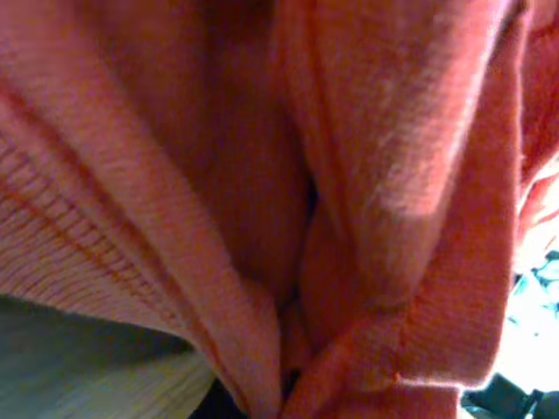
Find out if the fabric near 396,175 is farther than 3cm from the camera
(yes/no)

Yes

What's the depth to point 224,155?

Roughly 7.0cm from the viewpoint.

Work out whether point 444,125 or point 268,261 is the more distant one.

My answer is point 268,261.

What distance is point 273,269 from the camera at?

Estimated at 7.9cm.

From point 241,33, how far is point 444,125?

It comes to 3.6cm.

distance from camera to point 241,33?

Roughly 6.2cm from the viewpoint.

